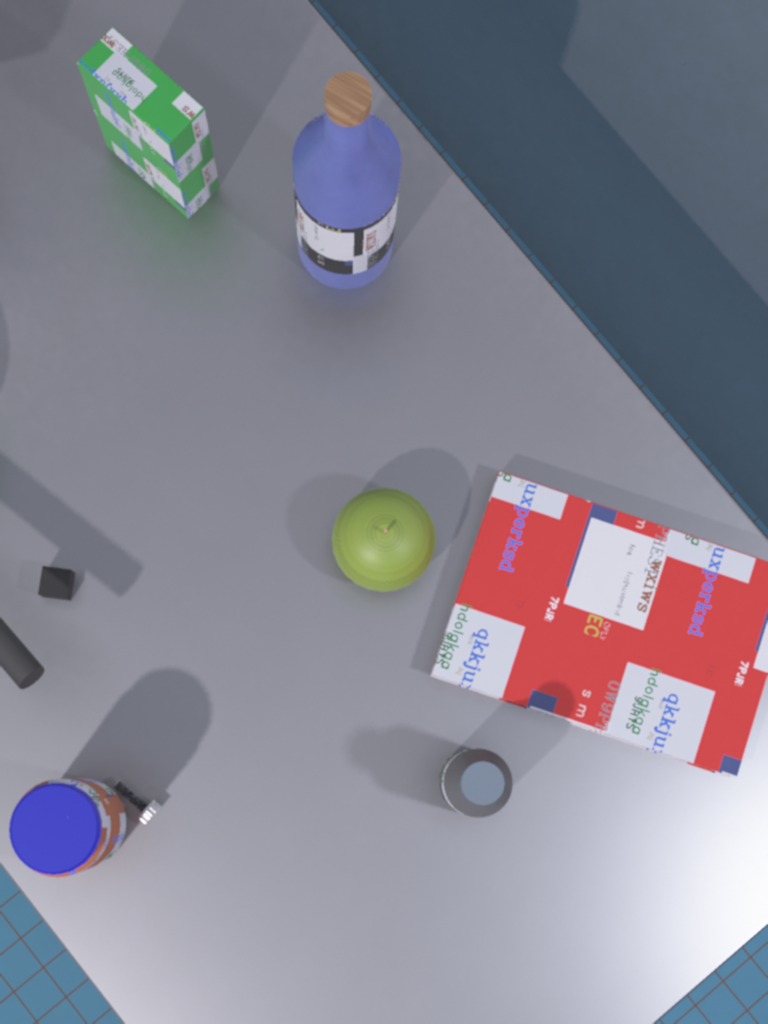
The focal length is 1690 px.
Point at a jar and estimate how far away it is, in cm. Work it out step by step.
Pixel: (67, 826)
Edges: (67, 779), (67, 875)
Span in pixels = 875 - 779 = 96 px
Real span ≈ 6.4 cm
Distance from the camera = focal length * real span / span in pixels = 1690 * 6.4 / 96 = 112.7 cm
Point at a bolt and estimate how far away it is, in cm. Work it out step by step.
Pixel: (138, 803)
Edges: (115, 784), (153, 816)
Span in pixels = sqrt((153 - 115)^2 + (816 - 784)^2) = 50 px
Real span ≈ 3.9 cm
Distance from the camera = focal length * real span / span in pixels = 1690 * 3.9 / 50 = 131.8 cm
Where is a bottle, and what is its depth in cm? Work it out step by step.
Pixel: (475, 782)
Edges: (438, 783), (512, 783)
Span in pixels = 512 - 438 = 74 px
Real span ≈ 5.6 cm
Distance from the camera = focal length * real span / span in pixels = 1690 * 5.6 / 74 = 127.9 cm
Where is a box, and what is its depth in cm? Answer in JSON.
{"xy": [150, 122], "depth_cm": 119.5}
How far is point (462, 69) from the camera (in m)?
1.807
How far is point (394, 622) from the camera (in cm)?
131.0
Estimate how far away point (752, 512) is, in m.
1.995
